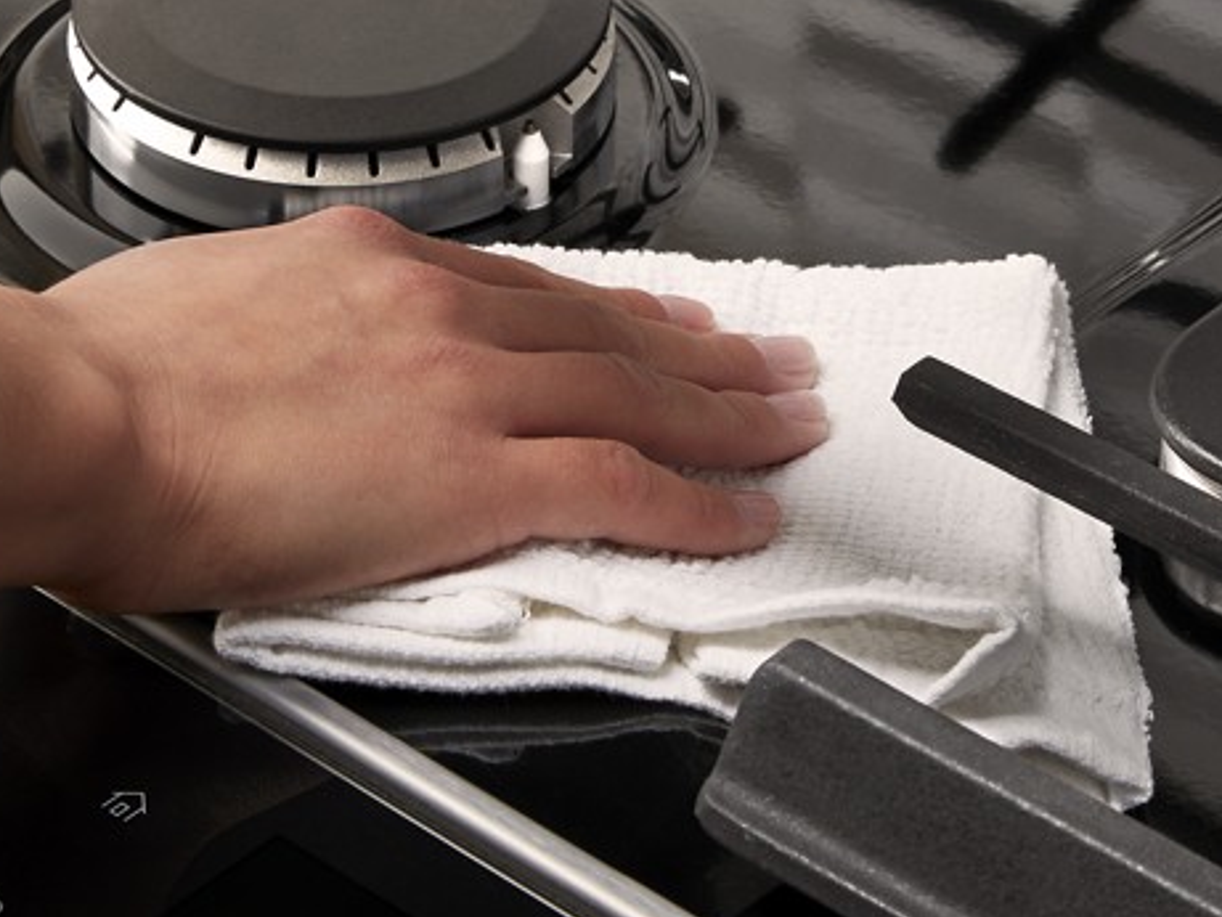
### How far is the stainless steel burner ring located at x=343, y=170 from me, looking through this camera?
about 1.015 m

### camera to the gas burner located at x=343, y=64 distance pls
about 1.021 m

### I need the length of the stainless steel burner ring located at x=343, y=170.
about 0.094 m

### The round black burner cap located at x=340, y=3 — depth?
about 1.034 m

